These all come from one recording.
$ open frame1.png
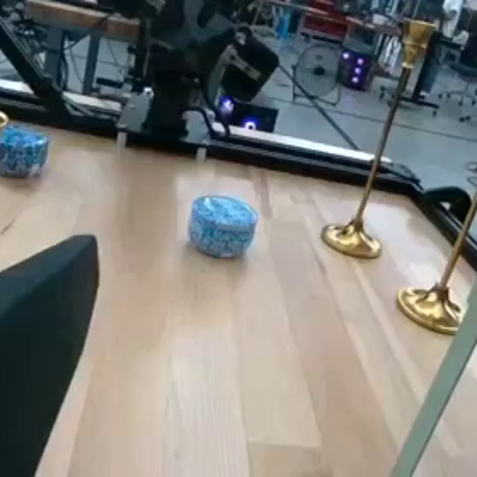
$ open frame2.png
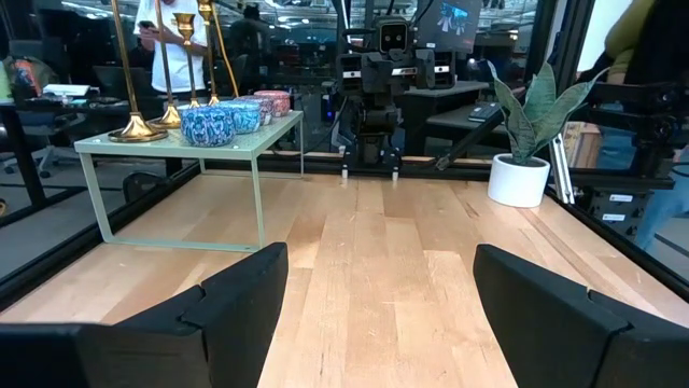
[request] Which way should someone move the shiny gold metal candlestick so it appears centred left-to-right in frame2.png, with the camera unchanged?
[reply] right
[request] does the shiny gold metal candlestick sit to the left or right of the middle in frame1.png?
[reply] right
